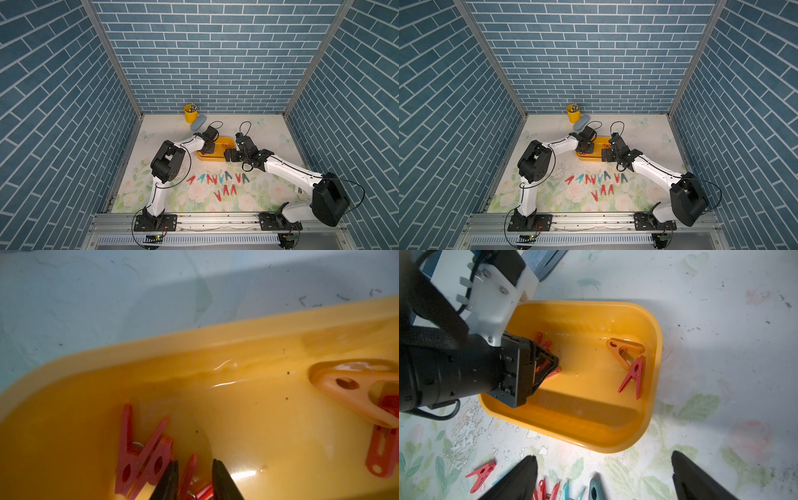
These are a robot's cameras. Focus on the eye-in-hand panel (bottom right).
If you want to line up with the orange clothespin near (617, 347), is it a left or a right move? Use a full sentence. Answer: From the hand's current position, the orange clothespin near (617, 347) is to the right.
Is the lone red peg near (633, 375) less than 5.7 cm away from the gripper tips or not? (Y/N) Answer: N
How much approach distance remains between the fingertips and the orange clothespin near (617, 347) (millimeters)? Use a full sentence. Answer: Projected onto the approach axis, the distance from the fingertips to the orange clothespin near (617, 347) comes to 157 mm.
